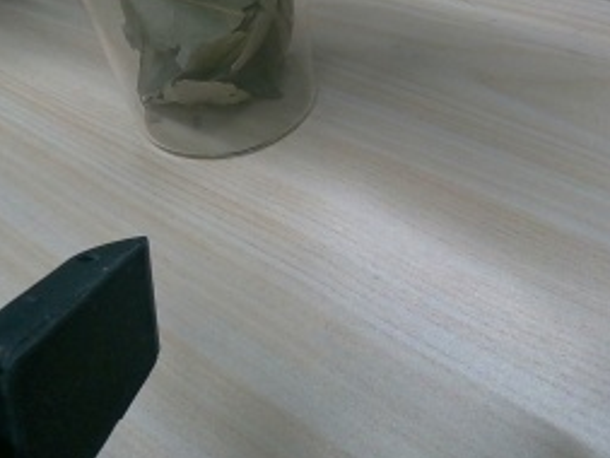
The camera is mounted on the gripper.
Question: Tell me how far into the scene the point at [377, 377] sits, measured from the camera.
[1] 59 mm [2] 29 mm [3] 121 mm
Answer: 3

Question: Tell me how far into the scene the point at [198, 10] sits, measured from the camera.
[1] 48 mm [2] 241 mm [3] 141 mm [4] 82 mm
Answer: 3

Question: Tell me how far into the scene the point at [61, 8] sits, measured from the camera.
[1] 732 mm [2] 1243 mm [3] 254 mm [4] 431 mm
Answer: 3

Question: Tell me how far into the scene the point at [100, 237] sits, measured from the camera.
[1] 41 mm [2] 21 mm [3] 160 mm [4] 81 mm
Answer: 3

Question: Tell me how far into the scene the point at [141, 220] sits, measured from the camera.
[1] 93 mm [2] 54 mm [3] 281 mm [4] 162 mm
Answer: 4

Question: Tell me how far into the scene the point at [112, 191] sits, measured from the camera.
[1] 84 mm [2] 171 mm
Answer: 2

